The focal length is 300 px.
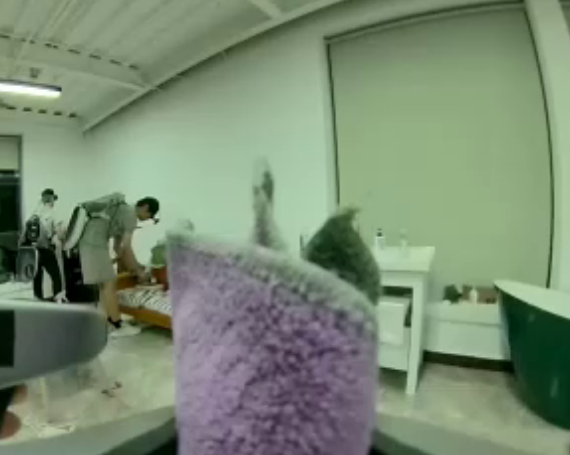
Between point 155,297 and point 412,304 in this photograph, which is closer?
point 412,304

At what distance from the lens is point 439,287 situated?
197.6cm

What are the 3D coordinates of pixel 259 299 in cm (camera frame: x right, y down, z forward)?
(-0.6, 1.7, 6.9)

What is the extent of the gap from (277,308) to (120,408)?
79.01 inches

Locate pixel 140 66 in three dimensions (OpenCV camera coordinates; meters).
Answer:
(-1.607, -1.848, 2.999)

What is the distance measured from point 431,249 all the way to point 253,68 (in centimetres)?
210.2

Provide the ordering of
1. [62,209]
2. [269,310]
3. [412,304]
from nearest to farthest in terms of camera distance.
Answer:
[269,310]
[412,304]
[62,209]

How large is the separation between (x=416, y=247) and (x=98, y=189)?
4336 mm

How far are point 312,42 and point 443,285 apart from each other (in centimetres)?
210.0

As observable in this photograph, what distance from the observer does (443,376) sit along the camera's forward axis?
5.487 feet

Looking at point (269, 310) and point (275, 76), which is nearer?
point (269, 310)

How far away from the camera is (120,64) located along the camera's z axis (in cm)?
283.8

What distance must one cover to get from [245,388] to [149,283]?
10.876 ft

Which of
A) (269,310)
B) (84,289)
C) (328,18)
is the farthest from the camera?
(84,289)

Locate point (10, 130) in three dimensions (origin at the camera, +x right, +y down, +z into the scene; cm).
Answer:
(-382.1, -146.7, 324.2)

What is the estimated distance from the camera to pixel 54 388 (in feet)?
5.14

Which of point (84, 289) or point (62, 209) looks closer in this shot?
point (84, 289)

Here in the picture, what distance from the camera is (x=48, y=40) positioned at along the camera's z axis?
2.11 metres

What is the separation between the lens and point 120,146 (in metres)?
3.70

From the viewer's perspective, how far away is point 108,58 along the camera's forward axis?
8.862 ft

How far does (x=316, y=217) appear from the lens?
2294 mm

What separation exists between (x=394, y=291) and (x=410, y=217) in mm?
724

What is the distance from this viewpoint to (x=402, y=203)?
6.990 ft
